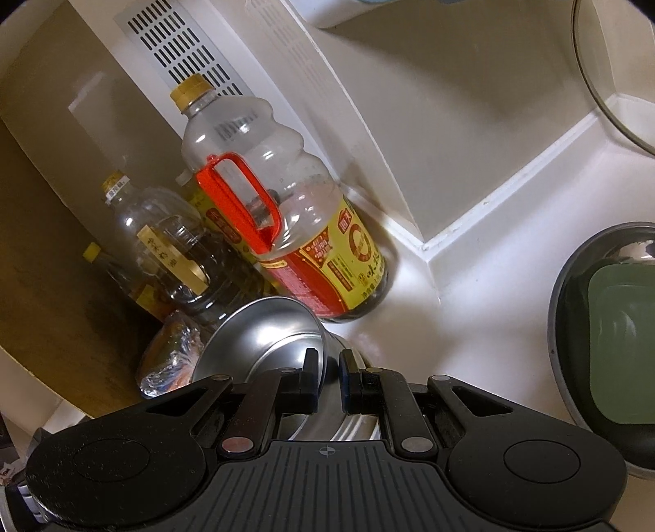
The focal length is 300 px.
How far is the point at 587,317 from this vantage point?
17.4 cm

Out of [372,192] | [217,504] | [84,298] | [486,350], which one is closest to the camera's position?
[217,504]

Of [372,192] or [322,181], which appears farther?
[372,192]

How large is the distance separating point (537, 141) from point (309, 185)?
0.260 metres

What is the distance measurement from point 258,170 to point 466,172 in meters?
0.188

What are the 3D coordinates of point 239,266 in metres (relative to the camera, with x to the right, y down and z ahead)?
(-0.110, -0.021, 0.375)

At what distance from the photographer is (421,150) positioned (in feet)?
0.738

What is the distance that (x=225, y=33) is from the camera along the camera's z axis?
28.8 cm

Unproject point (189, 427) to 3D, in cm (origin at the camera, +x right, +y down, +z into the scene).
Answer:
(-3.2, 3.3, 6.0)

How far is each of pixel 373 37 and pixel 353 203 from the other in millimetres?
251

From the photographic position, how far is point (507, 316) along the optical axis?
0.248 meters

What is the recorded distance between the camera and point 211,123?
0.703 ft

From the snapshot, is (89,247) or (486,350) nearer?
(486,350)

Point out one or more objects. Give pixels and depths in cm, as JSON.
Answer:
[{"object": "tiled wall", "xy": [470, 123], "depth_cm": 22.2}]

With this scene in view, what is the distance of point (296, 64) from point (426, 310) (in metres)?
0.270

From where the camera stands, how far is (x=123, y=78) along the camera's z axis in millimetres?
335

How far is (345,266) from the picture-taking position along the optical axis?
0.296m

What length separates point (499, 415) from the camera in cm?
6.2
